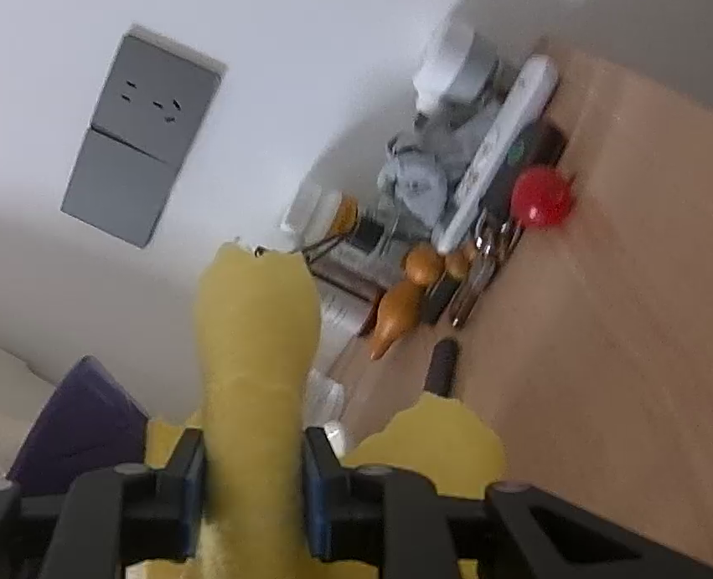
Estimate how far the yellow cloth at x=256, y=376 lies from pixel x=672, y=275 in the physical scene.
A. 152 mm
B. 87 mm
C. 49 mm
A. 152 mm

Can you tell how far the yellow cloth at x=256, y=376 is from the camera?
A. 418 mm
B. 135 mm
C. 238 mm
D. 77 mm
B. 135 mm

Which is farther out, pixel x=72, y=319 or pixel x=484, y=197?
A. pixel x=484, y=197
B. pixel x=72, y=319
B. pixel x=72, y=319

I need to know if the remote at x=495, y=141 is closer than 200 mm to the camera.
A. Yes
B. No
B. No

Please tell me whether pixel x=672, y=275 or pixel x=624, y=217 is farther from the camera.
A. pixel x=624, y=217
B. pixel x=672, y=275
A. pixel x=624, y=217

